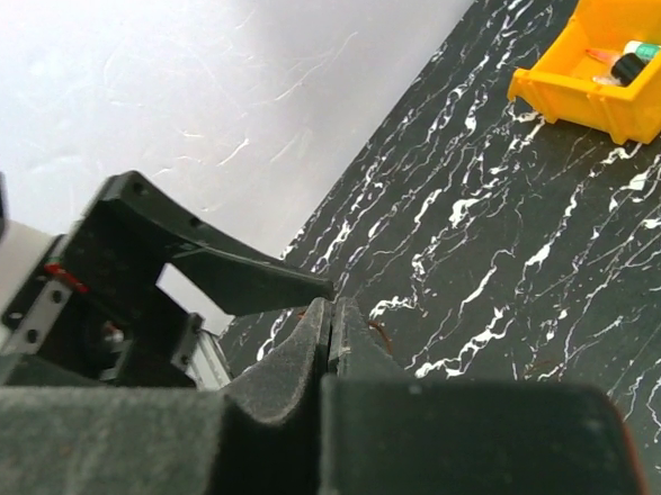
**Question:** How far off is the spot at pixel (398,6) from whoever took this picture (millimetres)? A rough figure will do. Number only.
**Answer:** 758

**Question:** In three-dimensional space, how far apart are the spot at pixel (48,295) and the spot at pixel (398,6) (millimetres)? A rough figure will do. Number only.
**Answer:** 715

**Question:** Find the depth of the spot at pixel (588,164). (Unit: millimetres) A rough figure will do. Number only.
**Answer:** 478

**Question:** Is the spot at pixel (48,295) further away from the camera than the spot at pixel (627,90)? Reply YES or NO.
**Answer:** NO

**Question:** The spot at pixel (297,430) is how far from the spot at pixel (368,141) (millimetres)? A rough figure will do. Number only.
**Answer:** 735

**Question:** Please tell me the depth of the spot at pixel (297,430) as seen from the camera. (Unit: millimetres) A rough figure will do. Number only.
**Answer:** 63

